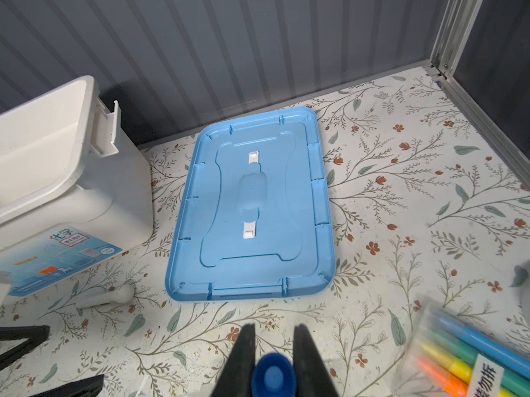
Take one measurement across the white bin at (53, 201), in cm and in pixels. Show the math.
Actual size ≈ 26.2 cm
Edge pixels: (3, 113), (77, 271)
Apparent size = √((77 - 3)² + (271 - 113)²) = 174 px
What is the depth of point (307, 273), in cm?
31.0
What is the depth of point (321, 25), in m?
0.428
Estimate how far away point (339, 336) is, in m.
0.272
